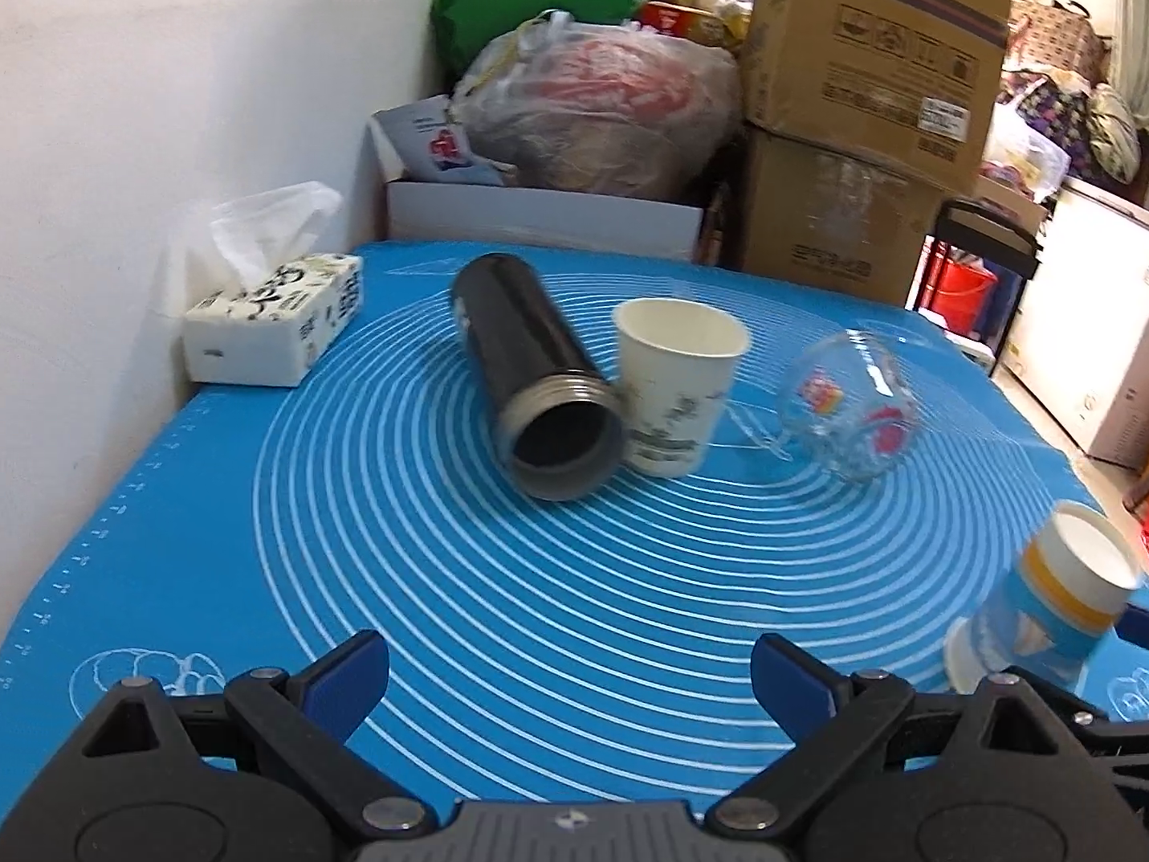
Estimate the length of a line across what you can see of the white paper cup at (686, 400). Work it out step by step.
Physical size ≈ 9.5 cm
Edges: (678, 299), (693, 470)
Size in pixels = √((693 - 678)² + (470 - 299)²) = 172 px
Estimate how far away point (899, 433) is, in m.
0.303
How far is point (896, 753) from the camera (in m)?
0.084
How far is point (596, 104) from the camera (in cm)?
60.2
